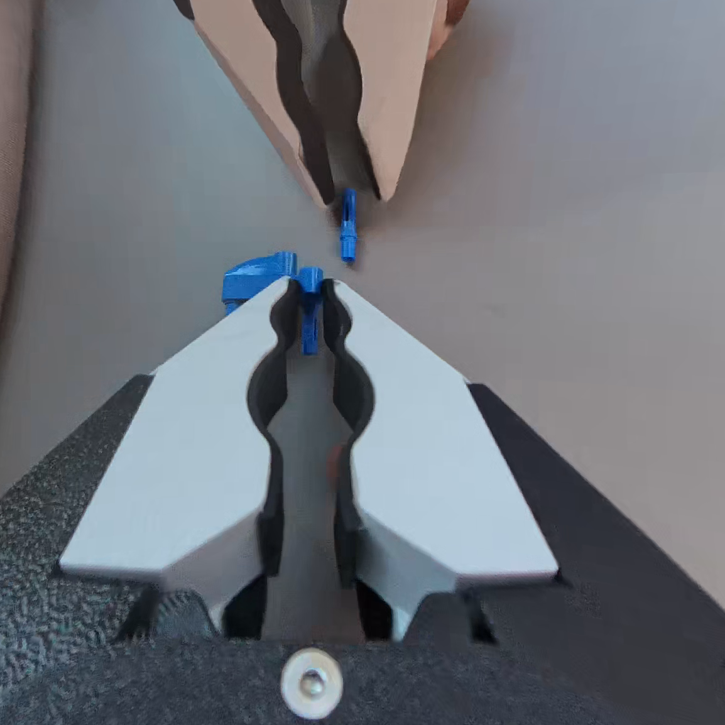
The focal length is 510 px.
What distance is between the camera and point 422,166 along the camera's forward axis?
0.163m

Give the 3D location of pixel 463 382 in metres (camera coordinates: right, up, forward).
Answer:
(0.018, -0.003, 0.098)

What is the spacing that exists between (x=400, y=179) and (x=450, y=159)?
0.017m

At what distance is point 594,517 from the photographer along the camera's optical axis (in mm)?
75

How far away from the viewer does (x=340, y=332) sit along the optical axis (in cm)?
12.4

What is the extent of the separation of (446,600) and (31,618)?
48 mm

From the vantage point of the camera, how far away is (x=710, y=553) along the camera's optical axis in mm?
134

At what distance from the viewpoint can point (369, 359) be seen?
0.332ft

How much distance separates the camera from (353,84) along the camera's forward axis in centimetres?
17.1

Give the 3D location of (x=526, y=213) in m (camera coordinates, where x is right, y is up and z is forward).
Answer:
(0.048, 0.045, 0.154)

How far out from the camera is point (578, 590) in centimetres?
6.6

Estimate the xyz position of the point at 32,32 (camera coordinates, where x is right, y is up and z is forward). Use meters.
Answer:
(-0.153, 0.153, 0.210)

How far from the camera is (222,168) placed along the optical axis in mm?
182

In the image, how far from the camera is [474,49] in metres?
0.164

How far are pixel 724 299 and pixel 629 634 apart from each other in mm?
110

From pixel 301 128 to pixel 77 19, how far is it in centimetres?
15.8
